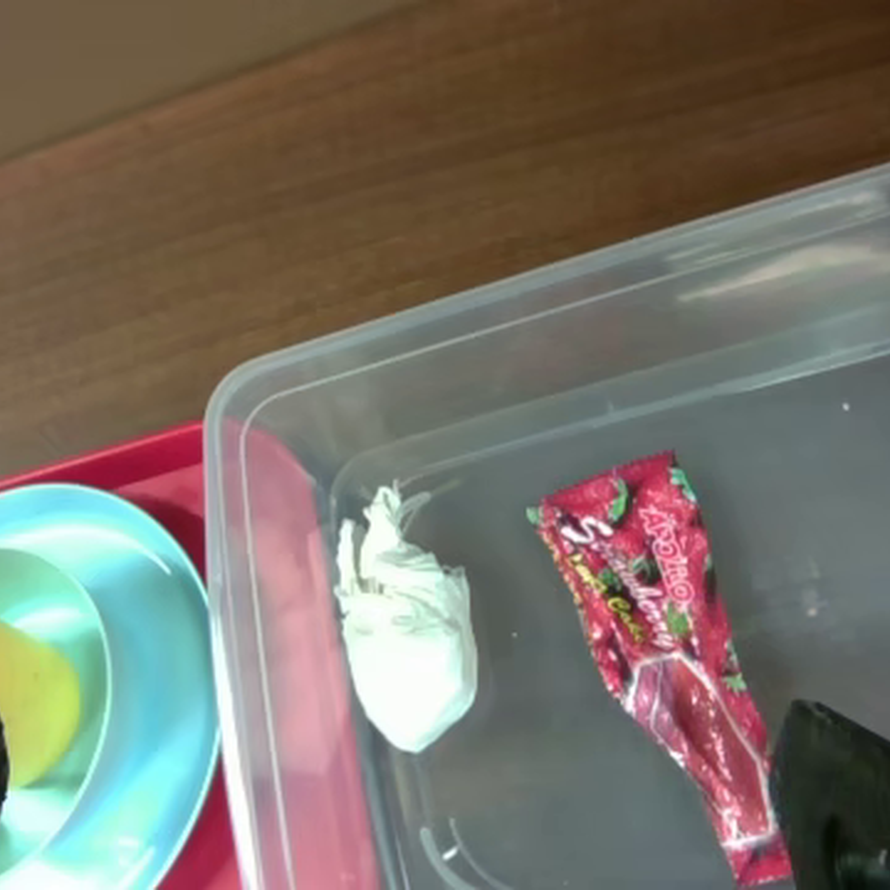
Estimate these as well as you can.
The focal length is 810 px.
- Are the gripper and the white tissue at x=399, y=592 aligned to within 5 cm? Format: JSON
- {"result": false}
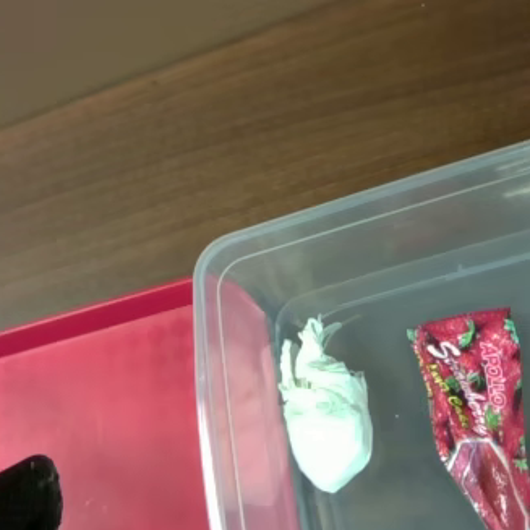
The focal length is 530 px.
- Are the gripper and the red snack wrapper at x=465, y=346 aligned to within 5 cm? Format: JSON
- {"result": false}
